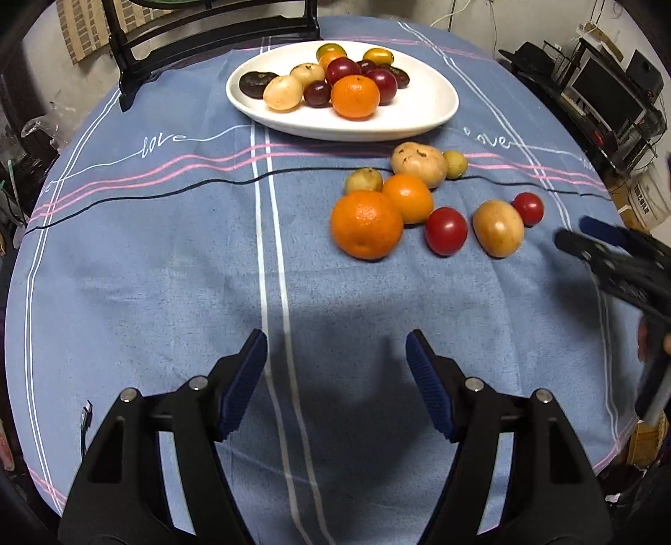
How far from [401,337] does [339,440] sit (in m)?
0.073

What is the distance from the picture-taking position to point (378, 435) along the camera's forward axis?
124mm

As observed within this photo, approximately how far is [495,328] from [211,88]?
0.401 meters

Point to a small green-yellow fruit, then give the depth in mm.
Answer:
[455,164], 192 mm

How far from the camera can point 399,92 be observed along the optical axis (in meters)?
0.252

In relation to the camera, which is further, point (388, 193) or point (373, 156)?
point (373, 156)

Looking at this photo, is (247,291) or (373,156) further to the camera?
(373,156)

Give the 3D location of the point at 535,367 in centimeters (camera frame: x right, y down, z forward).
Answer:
(15.3, 7.7, 14.0)

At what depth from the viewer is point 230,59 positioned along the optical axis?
29.4cm

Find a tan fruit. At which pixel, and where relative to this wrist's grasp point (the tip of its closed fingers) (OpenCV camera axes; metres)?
(418, 164), offset (0.063, -0.111, 0.045)

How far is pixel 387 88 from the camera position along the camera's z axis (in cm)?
21.4

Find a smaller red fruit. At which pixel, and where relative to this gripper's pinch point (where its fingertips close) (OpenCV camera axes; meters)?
(529, 208), offset (0.172, -0.085, 0.047)

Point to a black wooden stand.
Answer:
[183, 54]

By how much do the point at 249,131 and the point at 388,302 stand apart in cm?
19.3

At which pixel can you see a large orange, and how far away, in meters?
(366,224), 0.141 meters

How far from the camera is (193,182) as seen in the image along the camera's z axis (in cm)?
18.7

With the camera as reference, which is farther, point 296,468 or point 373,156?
point 373,156

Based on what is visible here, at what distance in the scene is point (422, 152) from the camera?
0.599 ft

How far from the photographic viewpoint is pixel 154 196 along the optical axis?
18.1 cm

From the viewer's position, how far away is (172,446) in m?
0.109

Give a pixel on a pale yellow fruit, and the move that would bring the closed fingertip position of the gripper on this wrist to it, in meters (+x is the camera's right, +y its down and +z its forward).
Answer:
(283, 93), offset (-0.048, -0.196, 0.068)

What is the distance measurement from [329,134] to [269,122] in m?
0.051

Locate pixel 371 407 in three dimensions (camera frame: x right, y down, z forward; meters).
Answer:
(0.021, 0.082, 0.132)
